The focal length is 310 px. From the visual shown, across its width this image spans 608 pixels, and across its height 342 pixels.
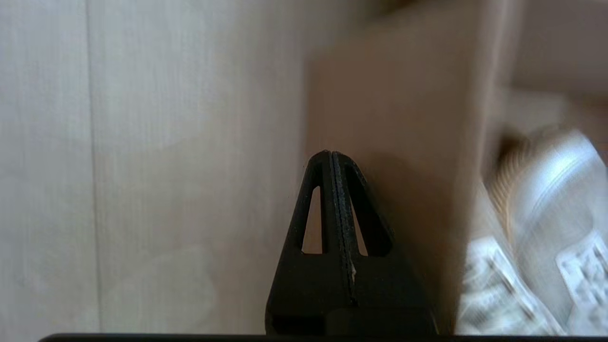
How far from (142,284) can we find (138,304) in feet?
0.04

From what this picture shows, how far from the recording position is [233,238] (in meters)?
0.20

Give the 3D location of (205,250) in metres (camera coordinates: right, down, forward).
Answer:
(-0.061, 0.048, 0.196)

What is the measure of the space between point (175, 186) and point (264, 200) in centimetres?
5.5

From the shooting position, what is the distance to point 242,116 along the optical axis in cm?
18.7

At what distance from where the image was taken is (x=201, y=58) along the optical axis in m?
0.17

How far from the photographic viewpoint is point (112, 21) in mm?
155

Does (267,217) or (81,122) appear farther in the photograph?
(267,217)

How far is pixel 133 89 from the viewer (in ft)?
0.54

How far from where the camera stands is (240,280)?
20.9cm

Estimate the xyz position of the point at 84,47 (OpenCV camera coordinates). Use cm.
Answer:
(-10.8, -6.4, 15.3)

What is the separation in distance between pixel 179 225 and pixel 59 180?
0.07 meters

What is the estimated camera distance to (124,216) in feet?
0.57

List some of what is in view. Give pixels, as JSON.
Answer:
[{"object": "cardboard wall", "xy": [403, 119]}, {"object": "shoe", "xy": [546, 190]}]

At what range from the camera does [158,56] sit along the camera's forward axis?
0.543ft

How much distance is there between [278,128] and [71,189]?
118 mm

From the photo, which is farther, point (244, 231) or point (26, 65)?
point (244, 231)
